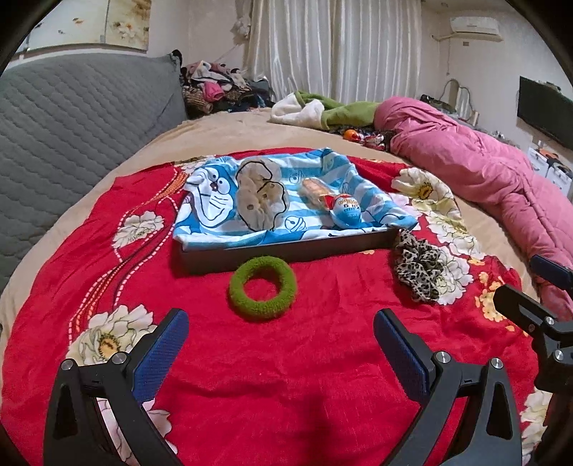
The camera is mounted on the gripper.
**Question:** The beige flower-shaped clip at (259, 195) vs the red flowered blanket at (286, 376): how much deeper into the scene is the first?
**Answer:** 15.6 centimeters

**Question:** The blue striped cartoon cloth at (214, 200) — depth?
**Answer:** 38.5 centimeters

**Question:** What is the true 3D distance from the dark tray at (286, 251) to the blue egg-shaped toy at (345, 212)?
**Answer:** 10.9 centimeters

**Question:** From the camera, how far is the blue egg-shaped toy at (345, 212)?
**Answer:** 30.7 centimeters

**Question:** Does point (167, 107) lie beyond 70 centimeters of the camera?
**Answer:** Yes

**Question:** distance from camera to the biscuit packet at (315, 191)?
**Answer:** 36.7 centimeters

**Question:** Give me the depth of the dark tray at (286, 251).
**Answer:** 26.8 centimeters

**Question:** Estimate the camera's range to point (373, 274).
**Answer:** 25.8 centimeters

